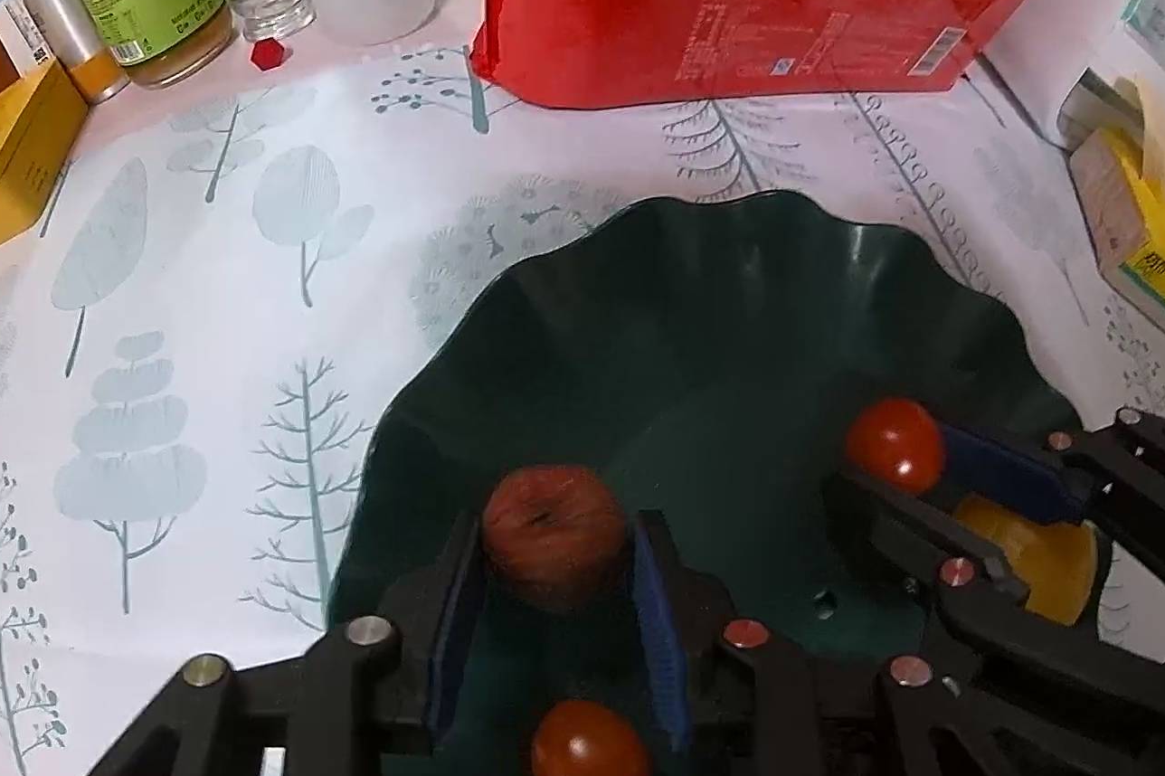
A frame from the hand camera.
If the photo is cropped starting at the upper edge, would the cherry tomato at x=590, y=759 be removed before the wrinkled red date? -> No.
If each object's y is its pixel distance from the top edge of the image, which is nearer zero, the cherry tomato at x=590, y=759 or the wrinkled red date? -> The wrinkled red date.
